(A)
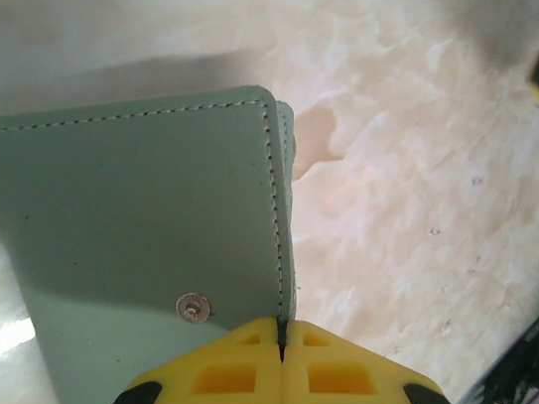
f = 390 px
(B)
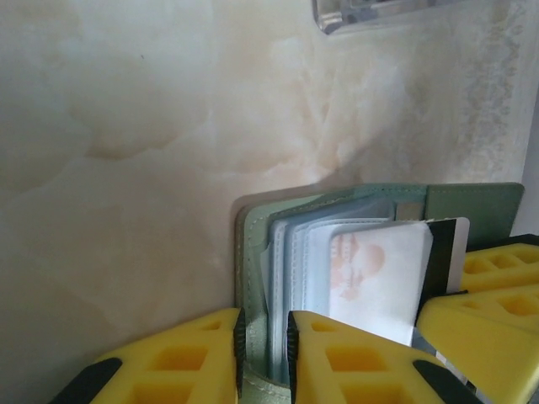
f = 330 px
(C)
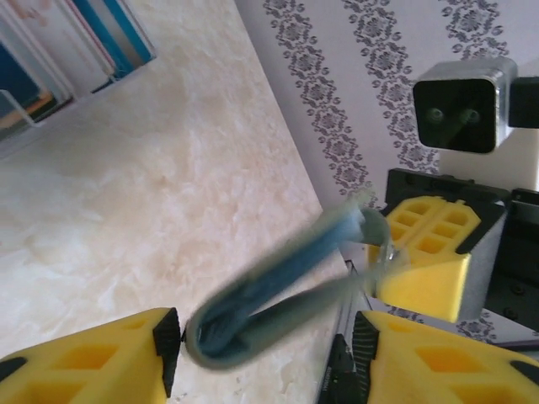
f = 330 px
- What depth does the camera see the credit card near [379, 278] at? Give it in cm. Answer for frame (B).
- 11.6 cm.
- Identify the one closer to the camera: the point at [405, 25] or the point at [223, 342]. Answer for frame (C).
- The point at [223, 342].
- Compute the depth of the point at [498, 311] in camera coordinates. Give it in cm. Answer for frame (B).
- 11.2 cm.
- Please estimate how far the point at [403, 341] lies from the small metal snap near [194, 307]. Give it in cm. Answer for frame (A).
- 20.1 cm.
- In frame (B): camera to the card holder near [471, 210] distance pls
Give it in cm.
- 14.6 cm.
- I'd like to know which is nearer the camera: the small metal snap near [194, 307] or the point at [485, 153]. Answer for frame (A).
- The small metal snap near [194, 307].
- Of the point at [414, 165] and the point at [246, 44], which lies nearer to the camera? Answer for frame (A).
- The point at [246, 44].
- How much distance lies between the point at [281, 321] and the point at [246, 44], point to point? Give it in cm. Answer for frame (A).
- 9.2 cm.
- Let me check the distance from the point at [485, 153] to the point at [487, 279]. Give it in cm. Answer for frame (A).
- 11.8 cm.
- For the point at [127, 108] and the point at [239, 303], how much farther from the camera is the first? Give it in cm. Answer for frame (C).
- 21.6 cm.
